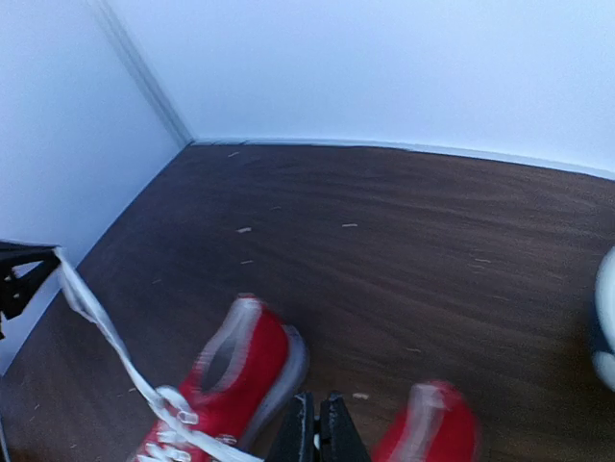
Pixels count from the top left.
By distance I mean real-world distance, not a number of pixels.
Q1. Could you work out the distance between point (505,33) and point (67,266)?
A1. Close to 49.1cm.

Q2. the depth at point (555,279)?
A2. About 21.9cm.

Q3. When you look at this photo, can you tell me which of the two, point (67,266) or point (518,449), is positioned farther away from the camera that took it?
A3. Point (67,266) is further away.

